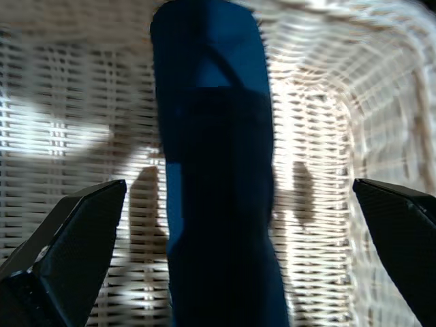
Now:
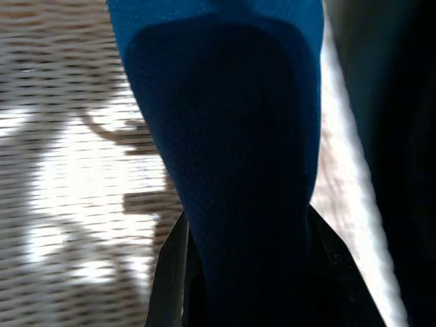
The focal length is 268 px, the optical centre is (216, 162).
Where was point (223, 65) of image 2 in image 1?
moved
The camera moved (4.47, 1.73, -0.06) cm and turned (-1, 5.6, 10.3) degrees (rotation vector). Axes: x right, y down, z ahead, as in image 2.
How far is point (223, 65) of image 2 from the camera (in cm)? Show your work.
In image 1: it moved, so can't triangulate
Depth ≈ 6.1 cm
